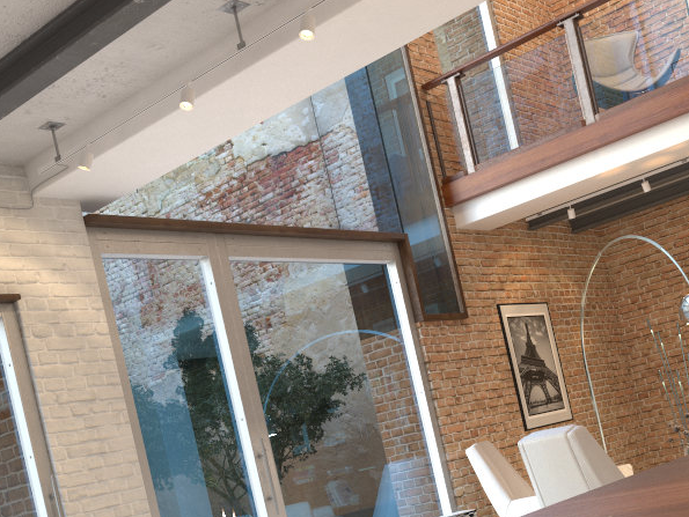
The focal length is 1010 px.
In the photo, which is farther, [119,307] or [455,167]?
[455,167]

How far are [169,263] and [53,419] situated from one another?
4.73 ft

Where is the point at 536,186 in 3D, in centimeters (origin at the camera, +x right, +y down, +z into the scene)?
(159, -59, 853)

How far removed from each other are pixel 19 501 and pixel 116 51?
2.31 meters

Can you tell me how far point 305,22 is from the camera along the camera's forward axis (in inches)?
168

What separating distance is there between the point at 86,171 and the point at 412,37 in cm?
194

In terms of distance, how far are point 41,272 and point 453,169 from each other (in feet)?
14.1

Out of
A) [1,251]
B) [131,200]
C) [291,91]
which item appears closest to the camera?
[291,91]

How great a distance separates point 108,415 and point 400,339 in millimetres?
2986

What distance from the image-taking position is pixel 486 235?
30.8 ft

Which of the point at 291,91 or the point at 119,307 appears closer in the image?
the point at 291,91

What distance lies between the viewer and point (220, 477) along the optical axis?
629 cm

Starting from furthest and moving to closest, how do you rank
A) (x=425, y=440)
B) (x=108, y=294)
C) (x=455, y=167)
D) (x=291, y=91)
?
(x=455, y=167)
(x=425, y=440)
(x=108, y=294)
(x=291, y=91)

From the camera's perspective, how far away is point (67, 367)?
5.62 metres

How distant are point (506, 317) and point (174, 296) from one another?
147 inches

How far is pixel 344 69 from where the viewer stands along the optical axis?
5004 mm

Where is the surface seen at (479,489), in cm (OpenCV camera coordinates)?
(112, 190, 816)

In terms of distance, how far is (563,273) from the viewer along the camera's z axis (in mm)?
10323

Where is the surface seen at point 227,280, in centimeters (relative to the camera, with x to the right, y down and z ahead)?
(-76, 15, 679)

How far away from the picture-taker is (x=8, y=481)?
5.24 meters

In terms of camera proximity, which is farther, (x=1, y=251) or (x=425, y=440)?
(x=425, y=440)

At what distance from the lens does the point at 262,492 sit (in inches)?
253

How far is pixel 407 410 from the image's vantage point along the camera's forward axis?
790cm
